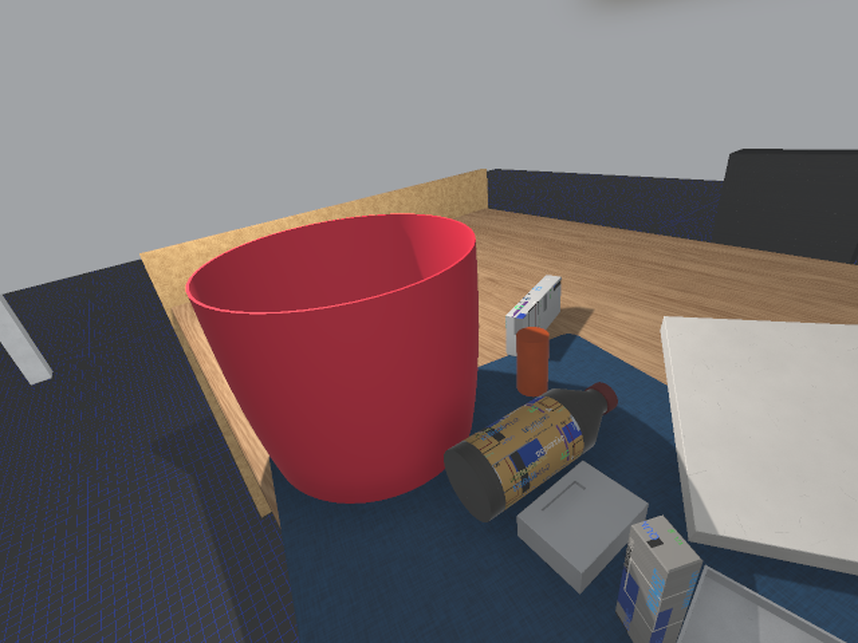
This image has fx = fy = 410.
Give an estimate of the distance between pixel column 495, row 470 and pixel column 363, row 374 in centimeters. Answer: 12.8
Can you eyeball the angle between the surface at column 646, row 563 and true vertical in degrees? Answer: 0
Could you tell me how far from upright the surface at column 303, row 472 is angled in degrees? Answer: 8
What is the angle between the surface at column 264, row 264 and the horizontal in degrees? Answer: 89
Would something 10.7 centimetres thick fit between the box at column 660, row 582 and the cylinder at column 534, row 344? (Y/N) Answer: Y.
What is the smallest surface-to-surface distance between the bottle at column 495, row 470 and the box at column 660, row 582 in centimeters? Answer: 8.9
